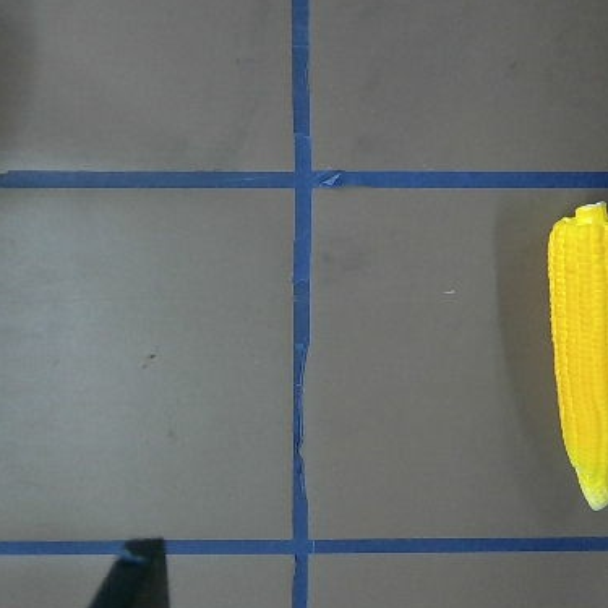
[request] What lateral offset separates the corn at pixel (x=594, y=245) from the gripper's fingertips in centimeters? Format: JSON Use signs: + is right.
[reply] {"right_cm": 12.8}
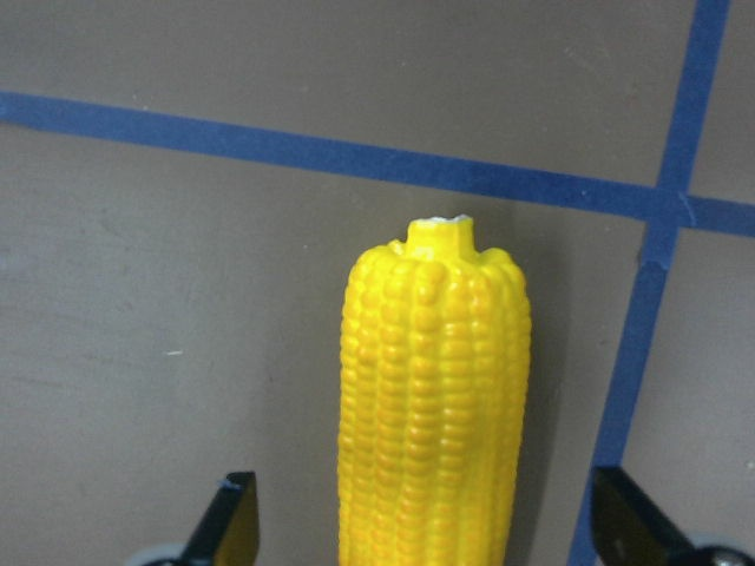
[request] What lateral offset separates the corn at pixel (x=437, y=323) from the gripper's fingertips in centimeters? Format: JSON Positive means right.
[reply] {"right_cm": 0.2}
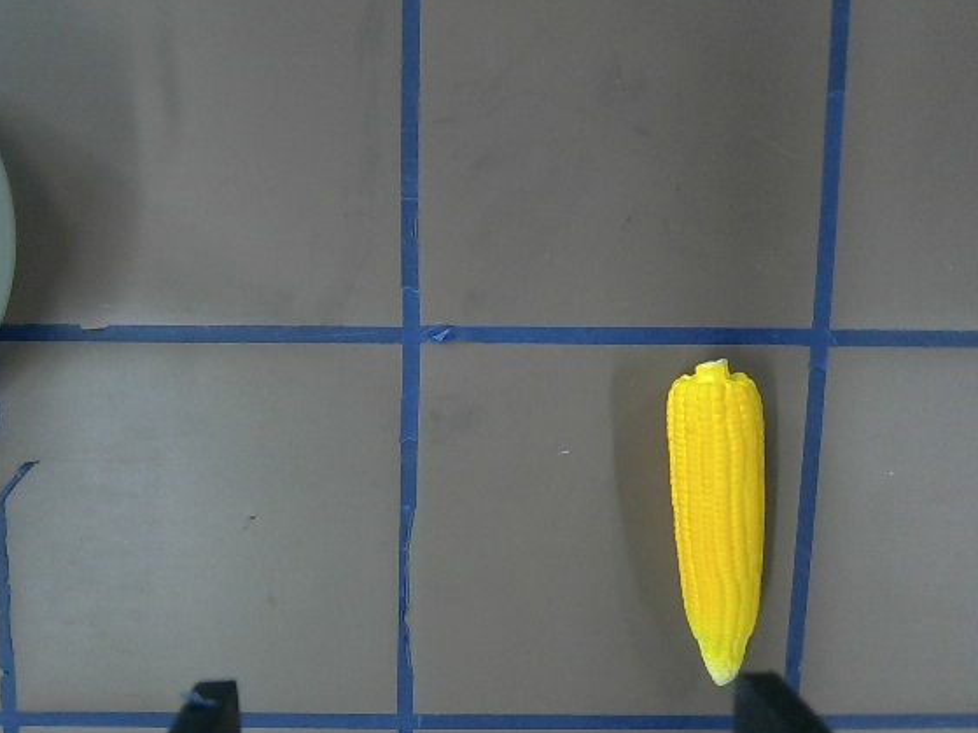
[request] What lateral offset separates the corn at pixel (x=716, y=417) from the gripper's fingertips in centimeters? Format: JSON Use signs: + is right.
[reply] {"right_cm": 14.1}
